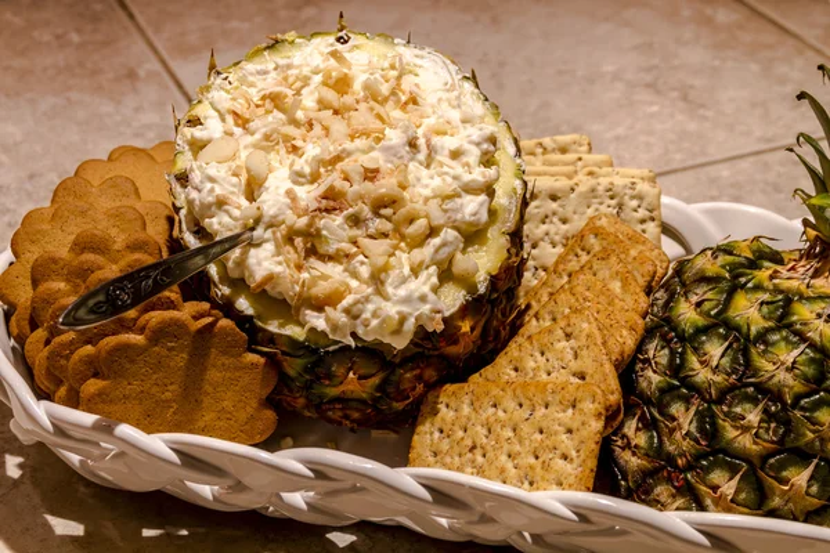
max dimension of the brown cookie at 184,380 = 0.062 m
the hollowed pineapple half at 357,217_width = 0.129 m
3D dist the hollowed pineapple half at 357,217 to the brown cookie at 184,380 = 0.082 m
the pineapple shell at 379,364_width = 0.120 m
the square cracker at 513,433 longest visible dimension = 0.062 m
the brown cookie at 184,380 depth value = 0.494 m
